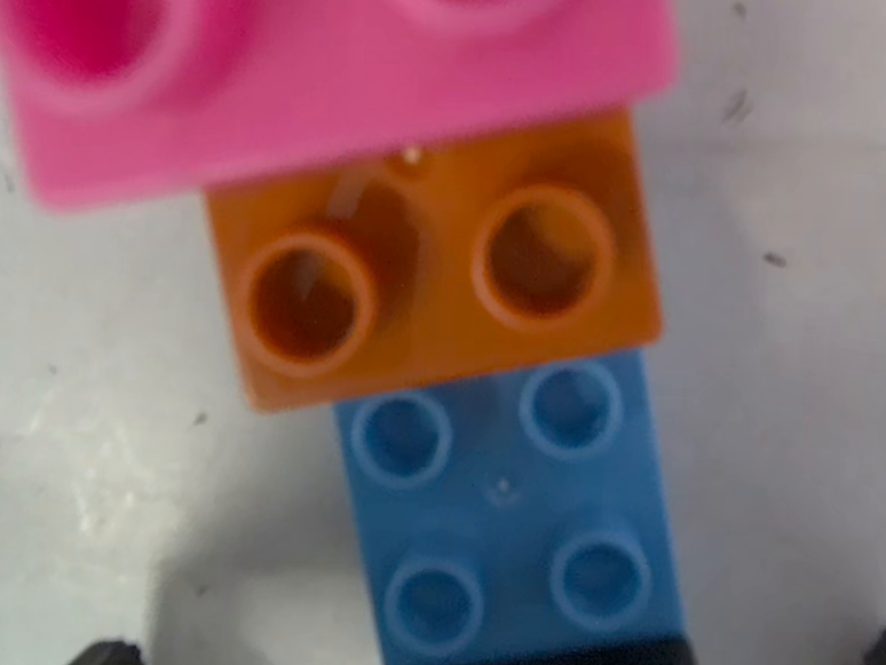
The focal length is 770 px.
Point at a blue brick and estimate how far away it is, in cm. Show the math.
Position in the image: (506, 477)
Opposite edges: (360, 541), (660, 492)
Apparent size = √((660 − 360)² + (541 − 492)²) = 304 px
Physical size ≈ 3.1 cm
Distance = focal length × physical size ÷ apparent size = 770 × 3.1 ÷ 304 = 7.9 cm
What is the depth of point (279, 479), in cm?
10.0
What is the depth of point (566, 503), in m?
0.08
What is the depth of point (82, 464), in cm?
10.1
